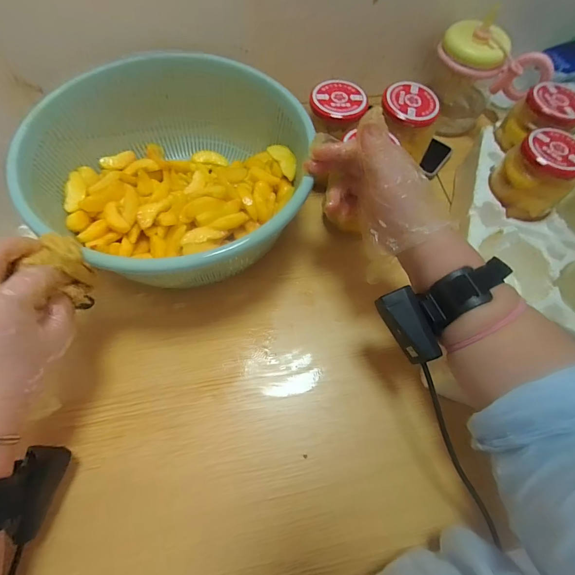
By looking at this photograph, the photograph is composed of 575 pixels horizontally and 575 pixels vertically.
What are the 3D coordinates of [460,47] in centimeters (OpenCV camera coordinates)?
(25.5, -35.3, 51.5)

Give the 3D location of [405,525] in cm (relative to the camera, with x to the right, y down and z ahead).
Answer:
(11.4, 23.0, 31.6)

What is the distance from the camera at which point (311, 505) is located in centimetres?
32.1

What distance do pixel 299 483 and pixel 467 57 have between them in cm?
62.1

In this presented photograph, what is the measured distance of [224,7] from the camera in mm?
578

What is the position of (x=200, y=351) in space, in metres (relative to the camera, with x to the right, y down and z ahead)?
(-0.103, 0.077, 0.399)

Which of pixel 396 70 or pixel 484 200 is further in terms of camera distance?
pixel 396 70

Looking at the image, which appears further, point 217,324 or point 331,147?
point 217,324

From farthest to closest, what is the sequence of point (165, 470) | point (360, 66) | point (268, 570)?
point (360, 66)
point (165, 470)
point (268, 570)

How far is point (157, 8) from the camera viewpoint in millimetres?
570

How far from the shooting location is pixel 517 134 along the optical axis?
45.2 cm

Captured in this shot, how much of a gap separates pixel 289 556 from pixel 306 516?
35mm

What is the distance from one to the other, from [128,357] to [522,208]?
497 millimetres

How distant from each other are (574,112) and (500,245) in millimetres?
180

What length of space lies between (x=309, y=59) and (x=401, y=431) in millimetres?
586

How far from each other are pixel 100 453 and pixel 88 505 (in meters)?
0.05

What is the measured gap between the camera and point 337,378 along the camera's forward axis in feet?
1.26

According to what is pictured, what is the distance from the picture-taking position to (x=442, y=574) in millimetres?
237

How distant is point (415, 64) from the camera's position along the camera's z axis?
550 mm

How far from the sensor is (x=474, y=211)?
1.354 ft

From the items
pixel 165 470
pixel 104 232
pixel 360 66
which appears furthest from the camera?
pixel 360 66

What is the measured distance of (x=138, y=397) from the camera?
0.36 meters

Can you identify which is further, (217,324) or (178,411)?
(217,324)
